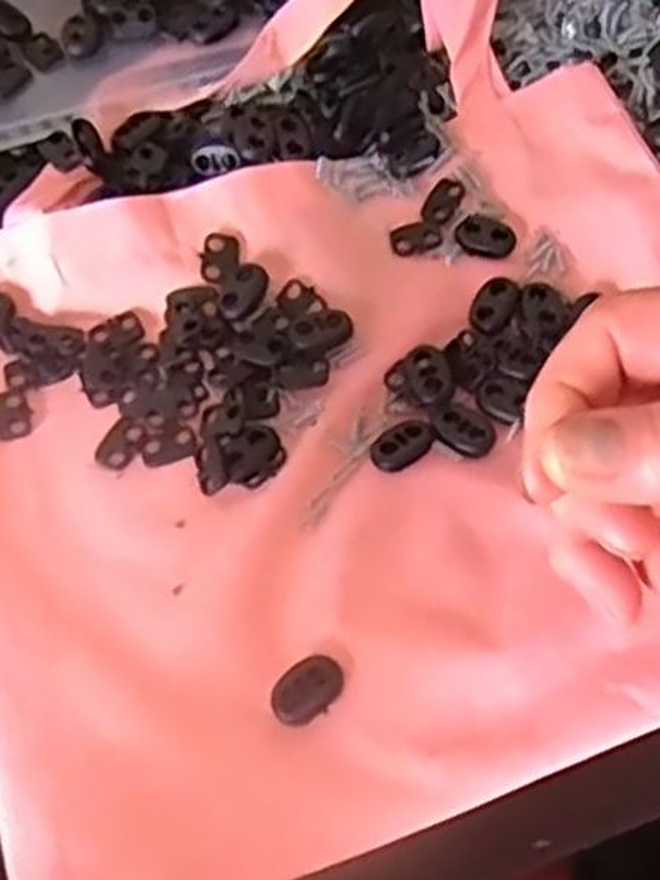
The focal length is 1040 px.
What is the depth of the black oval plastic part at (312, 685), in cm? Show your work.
Edge pixels: (275, 716), (338, 661)
Real size: about 2.5 cm
Size in the image = sqrt((338 - 275)^2 + (716 - 661)^2) = 84 px
Distance from the camera = focal length * real size / size in the image = 1040 * 2.5 / 84 = 31.0 cm
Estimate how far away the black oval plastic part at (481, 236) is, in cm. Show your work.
Edge pixels: (454, 229), (516, 245)
Real size: about 2.4 cm
Size in the image = sqrt((516 - 454)^2 + (245 - 229)^2) = 64 px
Distance from the camera = focal length * real size / size in the image = 1040 * 2.4 / 64 = 39.0 cm
